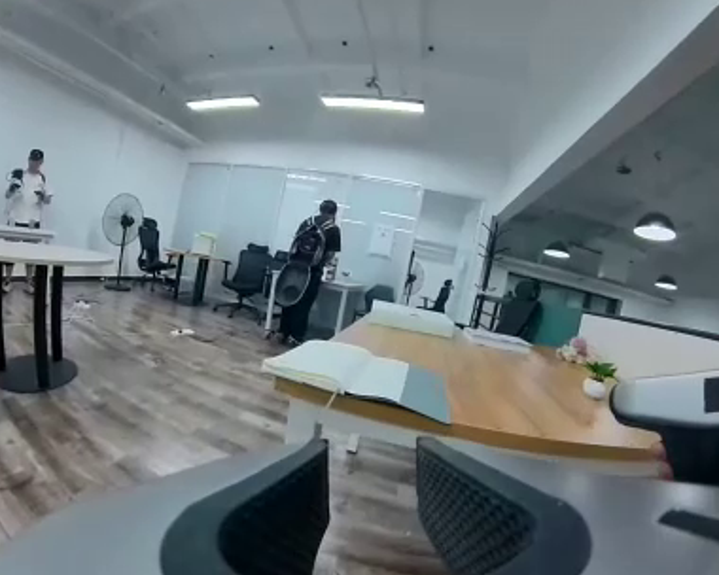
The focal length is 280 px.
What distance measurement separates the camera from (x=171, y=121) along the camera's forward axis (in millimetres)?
3759

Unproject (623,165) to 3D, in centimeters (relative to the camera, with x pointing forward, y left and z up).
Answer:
(261.4, -325.0, 157.6)

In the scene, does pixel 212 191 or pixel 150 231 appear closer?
pixel 150 231

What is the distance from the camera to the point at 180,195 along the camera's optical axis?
15.156 ft

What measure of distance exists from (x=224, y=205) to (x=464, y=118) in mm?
3961

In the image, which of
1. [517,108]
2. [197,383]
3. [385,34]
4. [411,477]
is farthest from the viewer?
[517,108]

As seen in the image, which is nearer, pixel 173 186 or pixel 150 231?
pixel 150 231

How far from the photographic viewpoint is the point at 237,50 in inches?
125.58

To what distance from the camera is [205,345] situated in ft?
7.96

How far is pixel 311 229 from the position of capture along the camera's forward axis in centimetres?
275.9

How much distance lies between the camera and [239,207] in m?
4.43

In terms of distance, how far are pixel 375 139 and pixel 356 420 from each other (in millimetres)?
4425

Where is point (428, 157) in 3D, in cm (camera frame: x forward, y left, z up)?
(394.2, -99.5, 191.5)

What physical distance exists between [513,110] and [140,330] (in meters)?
5.06

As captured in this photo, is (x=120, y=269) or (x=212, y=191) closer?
(x=120, y=269)

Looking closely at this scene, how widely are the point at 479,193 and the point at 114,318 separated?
4.72 m

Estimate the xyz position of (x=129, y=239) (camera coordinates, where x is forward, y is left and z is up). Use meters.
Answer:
(3.676, 3.456, 0.753)

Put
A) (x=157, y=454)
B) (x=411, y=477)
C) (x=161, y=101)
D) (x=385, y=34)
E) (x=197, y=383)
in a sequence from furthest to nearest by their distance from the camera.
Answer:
(x=161, y=101)
(x=385, y=34)
(x=197, y=383)
(x=411, y=477)
(x=157, y=454)

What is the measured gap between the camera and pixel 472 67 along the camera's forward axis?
2.82 meters

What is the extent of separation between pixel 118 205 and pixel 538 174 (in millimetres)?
5241

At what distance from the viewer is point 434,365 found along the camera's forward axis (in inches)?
24.89

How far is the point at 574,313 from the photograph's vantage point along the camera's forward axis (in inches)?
49.63

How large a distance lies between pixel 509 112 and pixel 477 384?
13.679 feet
